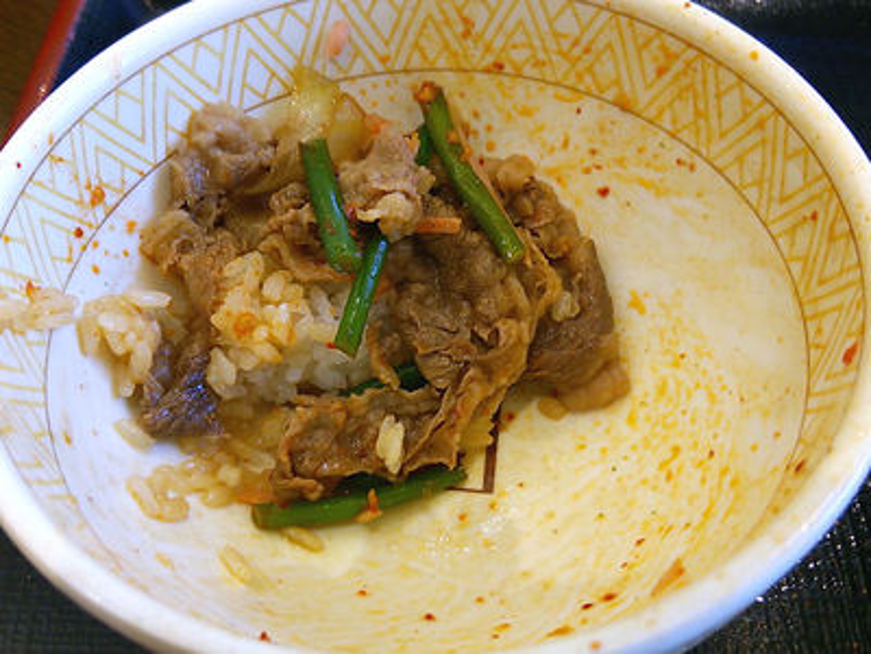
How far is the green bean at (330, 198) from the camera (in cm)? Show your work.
Edge pixels: (308, 141), (349, 272)
Real size: about 2.9 cm
Size in pixels = sqrt((349 - 308)^2 + (272 - 141)^2) = 137 px
Focal length: about 750 px
Depth = focal length * real size / size in pixels = 750 * 2.9 / 137 = 15.9 cm
